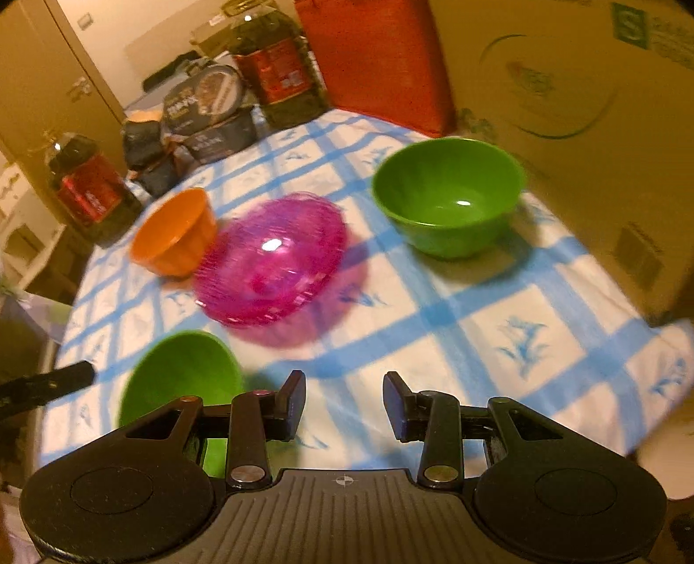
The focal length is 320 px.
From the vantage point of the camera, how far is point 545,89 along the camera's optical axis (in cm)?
22.5

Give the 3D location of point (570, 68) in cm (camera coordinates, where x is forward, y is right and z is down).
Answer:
(17.8, 18.0, -17.7)

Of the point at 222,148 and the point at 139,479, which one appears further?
the point at 222,148

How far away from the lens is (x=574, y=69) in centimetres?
17.4

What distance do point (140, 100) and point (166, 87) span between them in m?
0.105

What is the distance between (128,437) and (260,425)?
0.035 meters

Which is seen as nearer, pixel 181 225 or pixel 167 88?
pixel 181 225

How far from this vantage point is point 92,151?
531 millimetres

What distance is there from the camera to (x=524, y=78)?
0.245 m

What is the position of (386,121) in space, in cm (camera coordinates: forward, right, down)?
(55.8, 7.4, -29.7)

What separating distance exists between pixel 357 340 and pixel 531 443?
24.7 centimetres

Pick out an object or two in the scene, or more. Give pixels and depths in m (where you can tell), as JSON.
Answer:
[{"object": "orange bowl", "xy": [175, 232]}, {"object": "pink plates", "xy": [274, 259], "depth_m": 0.396}]

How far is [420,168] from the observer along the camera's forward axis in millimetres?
353

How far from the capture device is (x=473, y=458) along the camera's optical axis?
0.180 meters

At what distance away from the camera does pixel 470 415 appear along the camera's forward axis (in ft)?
0.267

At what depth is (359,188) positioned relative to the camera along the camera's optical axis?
44.8 centimetres

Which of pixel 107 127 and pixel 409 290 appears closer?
pixel 409 290

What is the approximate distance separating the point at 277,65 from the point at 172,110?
26.2cm
